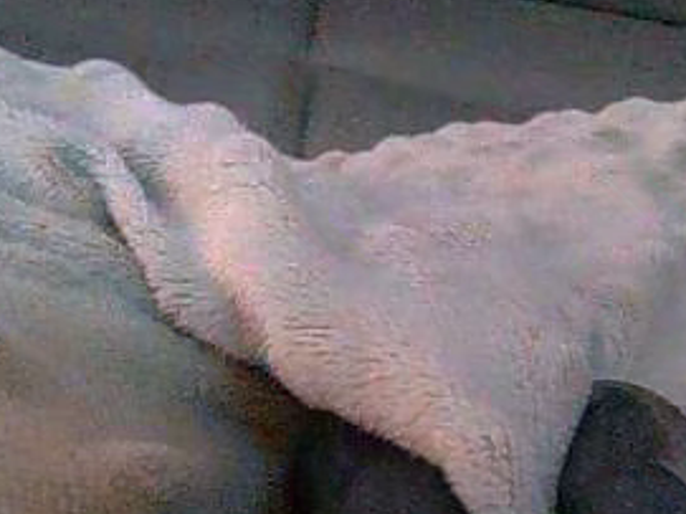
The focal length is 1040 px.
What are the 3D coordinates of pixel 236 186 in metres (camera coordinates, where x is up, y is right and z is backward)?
(0.007, -0.011, -0.112)

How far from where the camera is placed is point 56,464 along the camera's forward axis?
0.078 meters

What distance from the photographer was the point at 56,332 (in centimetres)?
9.1

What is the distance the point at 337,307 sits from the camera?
0.088 meters

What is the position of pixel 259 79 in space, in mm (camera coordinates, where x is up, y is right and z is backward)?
(151, -71, -924)

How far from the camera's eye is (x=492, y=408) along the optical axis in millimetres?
76

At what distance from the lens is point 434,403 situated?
75 mm

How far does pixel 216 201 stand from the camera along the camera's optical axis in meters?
0.110

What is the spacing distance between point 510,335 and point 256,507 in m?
0.027

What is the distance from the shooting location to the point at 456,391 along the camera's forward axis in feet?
0.251

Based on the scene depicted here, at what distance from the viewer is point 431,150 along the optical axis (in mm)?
171

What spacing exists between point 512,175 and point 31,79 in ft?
0.230

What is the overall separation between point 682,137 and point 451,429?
0.119 m

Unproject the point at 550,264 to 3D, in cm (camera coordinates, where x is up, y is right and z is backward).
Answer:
(-0.1, 2.5, -12.1)

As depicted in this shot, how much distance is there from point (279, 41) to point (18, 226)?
0.899 metres

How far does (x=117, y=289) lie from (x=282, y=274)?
19 millimetres

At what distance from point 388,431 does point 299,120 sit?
81.0cm

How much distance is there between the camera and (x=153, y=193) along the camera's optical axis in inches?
4.61
